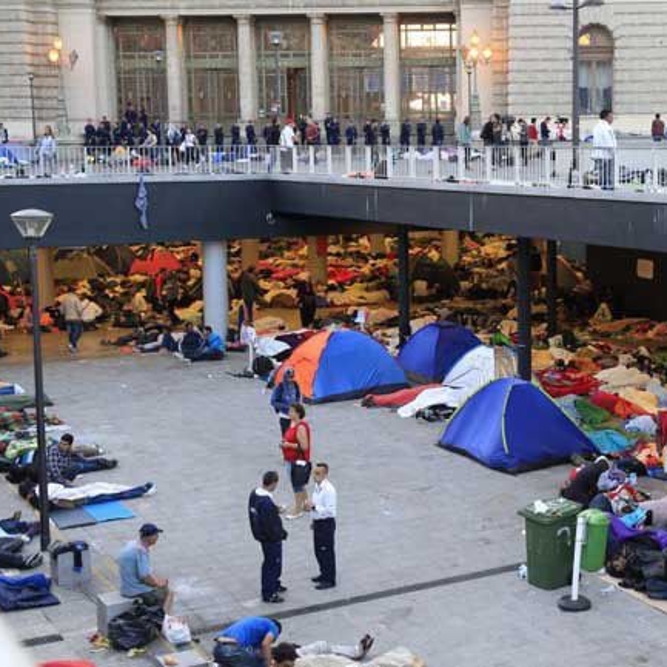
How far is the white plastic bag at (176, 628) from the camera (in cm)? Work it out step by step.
Endpoints: (176, 616), (176, 646)
Actual size ≈ 29.5 cm
Size in pixels = 646 − 616 = 30 px
Focal length ≈ 1270 px
Distance = focal length × actual size ÷ size in pixels = 1270 × 29.5 ÷ 30 = 1248.8 cm
